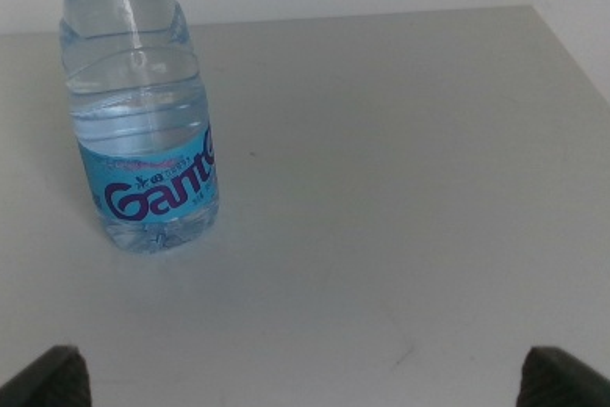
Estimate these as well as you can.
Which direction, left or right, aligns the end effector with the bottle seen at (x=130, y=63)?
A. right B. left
B
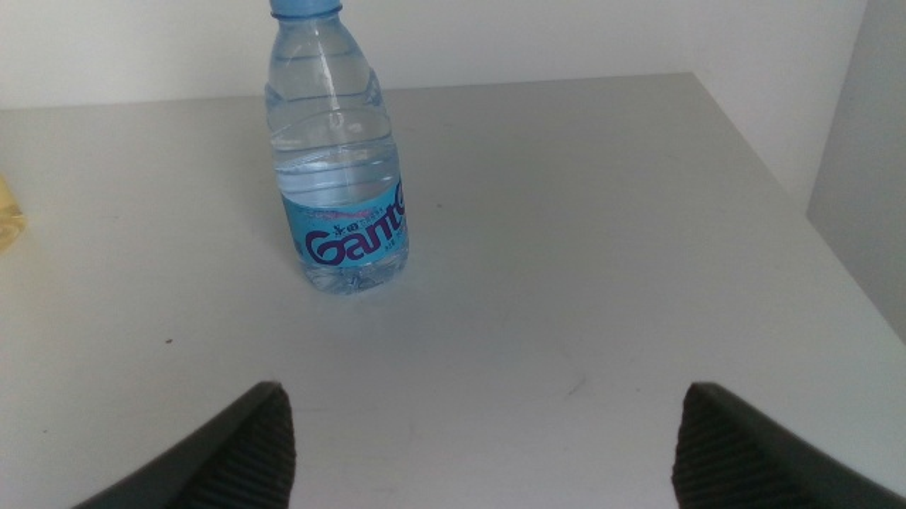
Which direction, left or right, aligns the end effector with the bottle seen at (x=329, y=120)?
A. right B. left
B
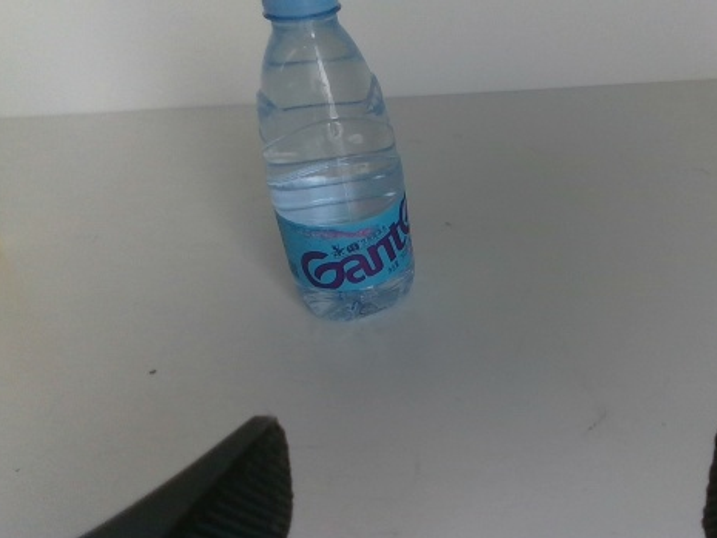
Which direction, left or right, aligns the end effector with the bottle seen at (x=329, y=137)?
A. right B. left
B
